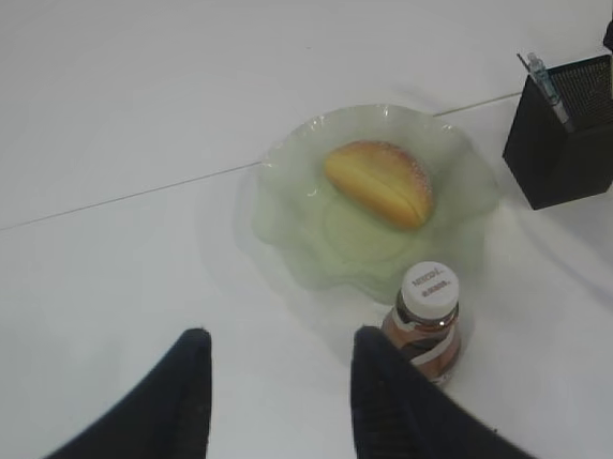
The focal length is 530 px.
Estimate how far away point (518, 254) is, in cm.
48.5
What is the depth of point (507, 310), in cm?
45.9
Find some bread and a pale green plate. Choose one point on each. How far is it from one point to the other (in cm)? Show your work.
Bread: pixel (378, 174), depth ≈ 48.6 cm
Pale green plate: pixel (330, 241), depth ≈ 52.1 cm
Difference in the image plane ≈ 7.4 cm
Depth difference = 52.1 - 48.6 = 3.5 cm
Distance = sqrt(difference in the image plane^2 + depth difference^2) = sqrt(7.4^2 + 3.5^2) = 8.2 cm
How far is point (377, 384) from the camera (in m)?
0.096
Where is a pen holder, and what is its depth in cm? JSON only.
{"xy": [559, 166], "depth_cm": 45.3}
